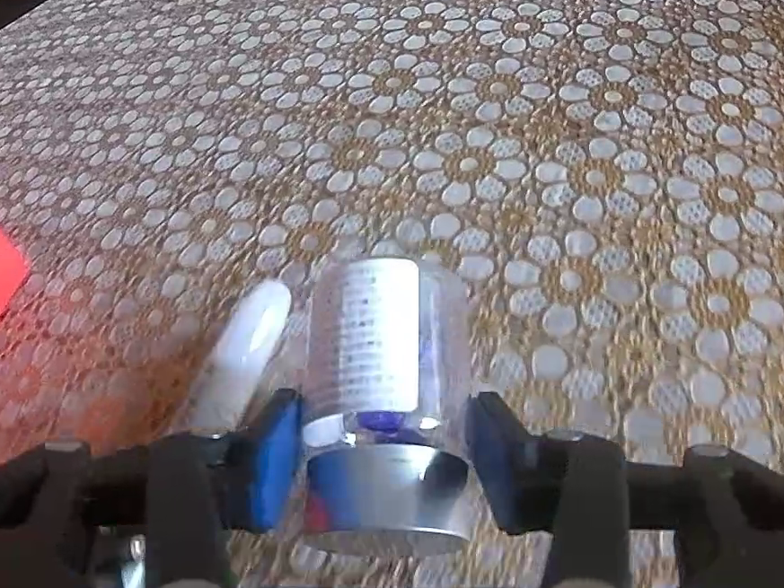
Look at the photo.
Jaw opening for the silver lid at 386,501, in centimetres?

3.2

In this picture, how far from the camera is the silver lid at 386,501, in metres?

0.120

